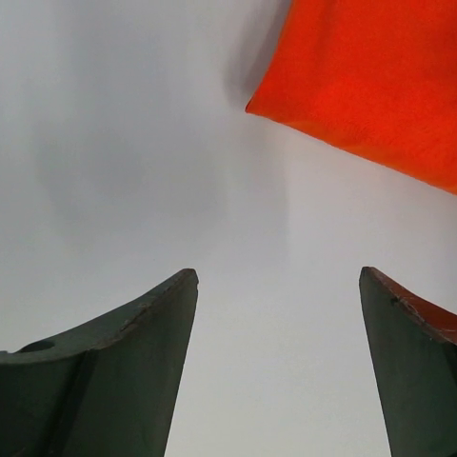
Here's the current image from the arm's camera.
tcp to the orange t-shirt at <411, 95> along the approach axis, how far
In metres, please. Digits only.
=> 0.115
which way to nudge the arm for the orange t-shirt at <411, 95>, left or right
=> right
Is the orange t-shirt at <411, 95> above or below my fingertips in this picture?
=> above
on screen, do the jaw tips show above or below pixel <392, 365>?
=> above
